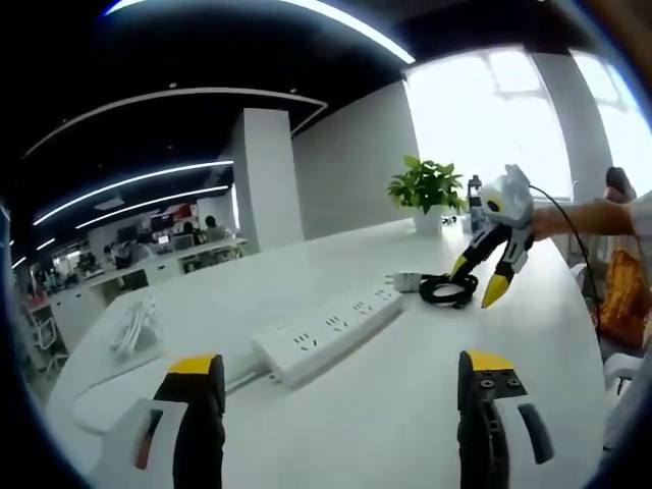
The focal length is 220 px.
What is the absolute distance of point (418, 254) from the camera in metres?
0.58

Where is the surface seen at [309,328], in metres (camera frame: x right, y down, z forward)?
(-0.030, 0.080, 0.231)

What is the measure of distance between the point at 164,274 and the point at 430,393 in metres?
2.46

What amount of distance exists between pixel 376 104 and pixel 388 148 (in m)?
0.66

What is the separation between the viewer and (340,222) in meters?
3.33

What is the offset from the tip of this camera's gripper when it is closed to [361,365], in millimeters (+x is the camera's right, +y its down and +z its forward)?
(28, 60, 75)

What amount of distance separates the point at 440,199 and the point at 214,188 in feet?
17.36

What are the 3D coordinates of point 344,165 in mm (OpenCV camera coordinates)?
(131, -1333, 2969)

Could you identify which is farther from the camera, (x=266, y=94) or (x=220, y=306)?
(x=266, y=94)

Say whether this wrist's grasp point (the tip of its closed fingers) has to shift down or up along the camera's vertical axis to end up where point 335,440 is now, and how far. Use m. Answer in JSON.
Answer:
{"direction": "down", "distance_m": 0.083}

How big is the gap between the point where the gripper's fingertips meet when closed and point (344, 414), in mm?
78

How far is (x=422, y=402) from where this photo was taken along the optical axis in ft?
0.45

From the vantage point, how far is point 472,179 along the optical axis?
2.327ft

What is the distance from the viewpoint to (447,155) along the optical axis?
1.97 metres

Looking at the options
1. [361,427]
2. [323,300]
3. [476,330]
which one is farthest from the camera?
[323,300]

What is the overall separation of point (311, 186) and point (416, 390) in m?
3.71

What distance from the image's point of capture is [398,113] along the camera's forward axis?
2148mm

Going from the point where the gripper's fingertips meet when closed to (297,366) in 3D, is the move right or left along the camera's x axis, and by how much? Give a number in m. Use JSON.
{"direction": "left", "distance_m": 0.033}

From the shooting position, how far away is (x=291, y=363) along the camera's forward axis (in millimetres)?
178

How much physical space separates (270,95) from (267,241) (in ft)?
6.85

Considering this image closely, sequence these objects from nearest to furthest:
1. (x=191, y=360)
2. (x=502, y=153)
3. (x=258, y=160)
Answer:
(x=191, y=360), (x=502, y=153), (x=258, y=160)

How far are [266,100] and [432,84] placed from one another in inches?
88.80

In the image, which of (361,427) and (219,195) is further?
(219,195)

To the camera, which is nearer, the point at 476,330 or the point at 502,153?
the point at 476,330

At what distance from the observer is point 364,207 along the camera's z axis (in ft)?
9.65

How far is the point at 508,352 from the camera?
6.01 inches

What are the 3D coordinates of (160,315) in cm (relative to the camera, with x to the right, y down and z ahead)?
(-40.1, 13.4, 35.8)
